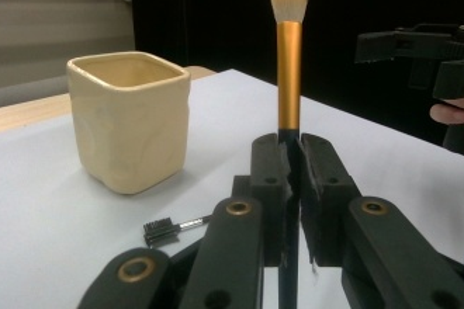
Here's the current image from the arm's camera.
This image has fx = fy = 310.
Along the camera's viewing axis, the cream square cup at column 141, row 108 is 10 inches out.
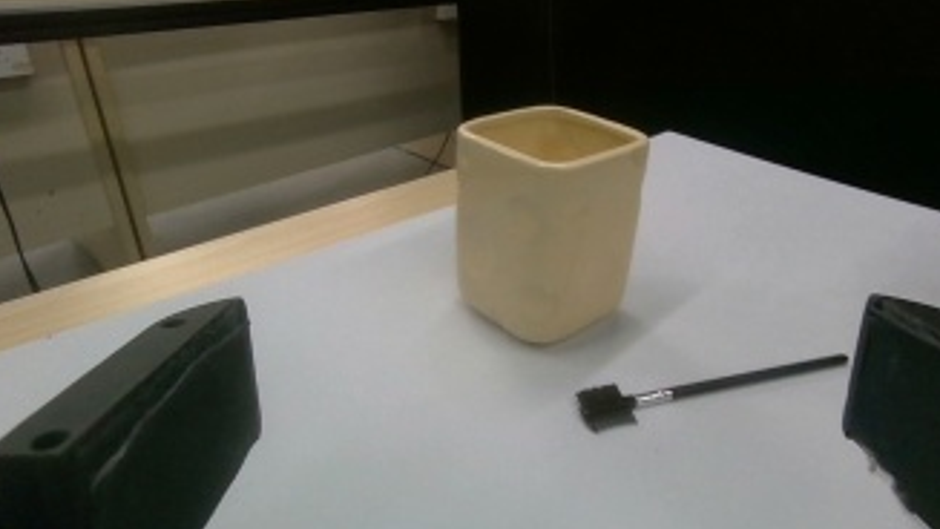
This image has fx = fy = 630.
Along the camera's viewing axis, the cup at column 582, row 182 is 12 inches out.
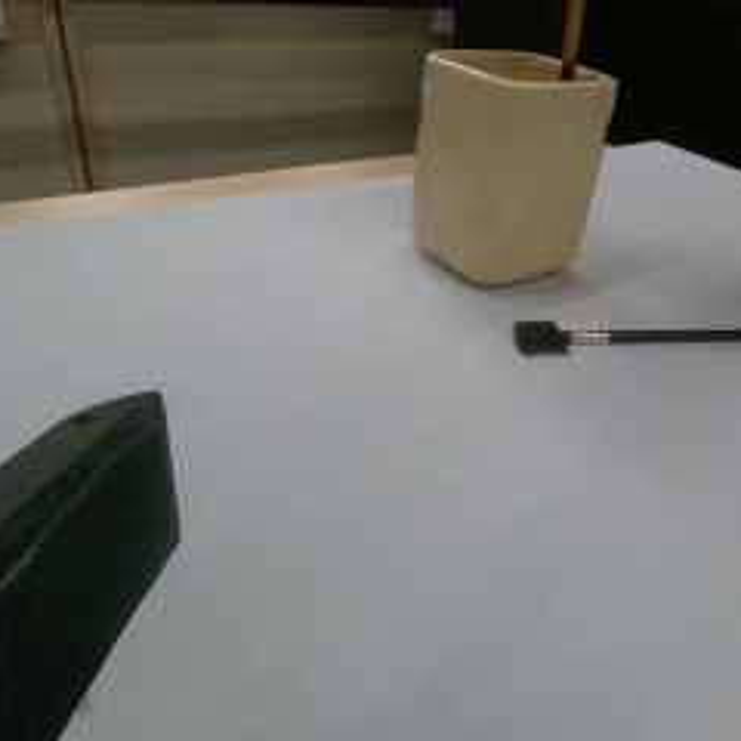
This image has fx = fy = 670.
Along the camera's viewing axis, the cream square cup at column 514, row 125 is 13 inches out.
